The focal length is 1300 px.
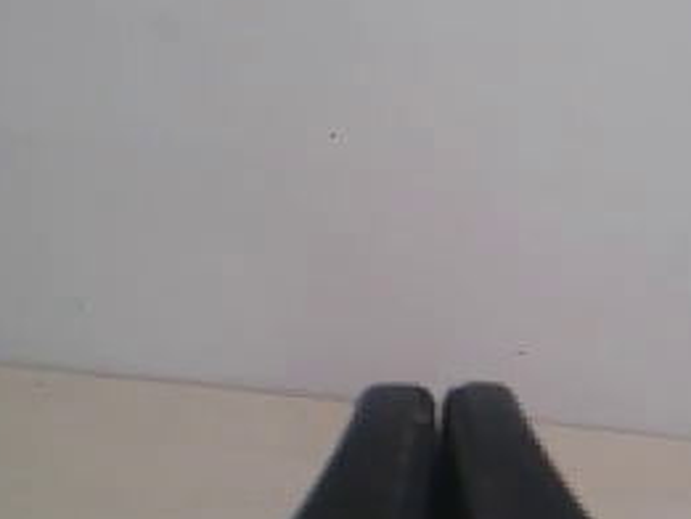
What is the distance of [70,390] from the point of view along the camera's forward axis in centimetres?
75.0

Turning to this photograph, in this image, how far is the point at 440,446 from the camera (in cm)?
10.4

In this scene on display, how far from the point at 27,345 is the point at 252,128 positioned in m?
0.22

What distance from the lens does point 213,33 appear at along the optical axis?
0.62 metres

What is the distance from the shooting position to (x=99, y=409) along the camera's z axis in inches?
28.91

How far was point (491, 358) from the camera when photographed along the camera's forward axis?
2.223ft

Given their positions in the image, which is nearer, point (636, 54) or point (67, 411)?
point (636, 54)

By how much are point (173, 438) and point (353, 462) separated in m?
0.62

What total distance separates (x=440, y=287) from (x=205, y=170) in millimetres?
133

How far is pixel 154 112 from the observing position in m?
0.66

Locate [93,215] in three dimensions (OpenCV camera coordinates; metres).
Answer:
(-0.133, -0.024, 0.704)

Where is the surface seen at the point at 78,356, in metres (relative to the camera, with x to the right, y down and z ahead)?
(-0.151, 0.053, 0.764)

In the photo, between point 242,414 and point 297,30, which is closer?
point 297,30

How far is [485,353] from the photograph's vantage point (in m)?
0.68

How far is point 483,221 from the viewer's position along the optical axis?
2.078 ft

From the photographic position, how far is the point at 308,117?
63.0 cm

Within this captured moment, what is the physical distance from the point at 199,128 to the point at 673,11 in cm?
24.2

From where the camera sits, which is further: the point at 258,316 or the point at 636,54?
the point at 258,316

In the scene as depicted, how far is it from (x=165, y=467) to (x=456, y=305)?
0.17m

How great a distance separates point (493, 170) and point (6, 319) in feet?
1.02

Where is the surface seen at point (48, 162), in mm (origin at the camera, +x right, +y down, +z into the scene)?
(-155, -51, 693)
